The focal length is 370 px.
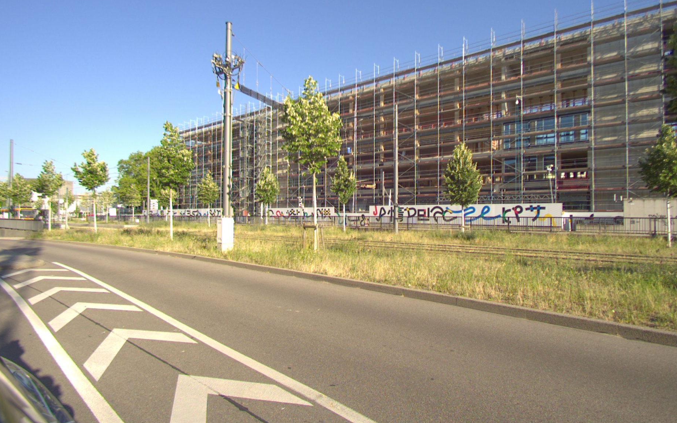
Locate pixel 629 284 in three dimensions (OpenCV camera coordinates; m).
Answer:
(5.56, 1.35, 7.21)

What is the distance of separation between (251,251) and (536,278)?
8.43 m

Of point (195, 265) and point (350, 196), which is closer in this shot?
point (195, 265)

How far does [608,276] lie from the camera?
8339mm

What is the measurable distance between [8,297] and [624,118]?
150ft

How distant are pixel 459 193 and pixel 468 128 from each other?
75.1ft

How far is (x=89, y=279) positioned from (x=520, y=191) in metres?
42.0

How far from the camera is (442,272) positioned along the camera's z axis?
28.7ft

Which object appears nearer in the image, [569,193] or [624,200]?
[624,200]

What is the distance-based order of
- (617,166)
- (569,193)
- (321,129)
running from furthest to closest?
(569,193) > (617,166) > (321,129)

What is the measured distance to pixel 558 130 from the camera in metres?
37.6

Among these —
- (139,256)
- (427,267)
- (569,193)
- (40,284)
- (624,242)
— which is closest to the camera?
(40,284)

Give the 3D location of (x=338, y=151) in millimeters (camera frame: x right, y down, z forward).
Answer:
(-21, -2000, 12496)

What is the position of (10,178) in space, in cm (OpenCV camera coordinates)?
(-3656, -352, 4001)

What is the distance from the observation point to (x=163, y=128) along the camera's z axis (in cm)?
1901

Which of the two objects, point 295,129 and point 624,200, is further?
point 624,200

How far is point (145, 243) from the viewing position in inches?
703

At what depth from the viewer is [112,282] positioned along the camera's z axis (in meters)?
7.97

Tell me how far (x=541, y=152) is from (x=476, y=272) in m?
36.6

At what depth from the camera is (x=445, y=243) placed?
22016 millimetres

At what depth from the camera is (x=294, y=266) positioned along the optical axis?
30.7 feet

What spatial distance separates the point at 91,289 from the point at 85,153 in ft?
72.5

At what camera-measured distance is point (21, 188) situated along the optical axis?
120ft
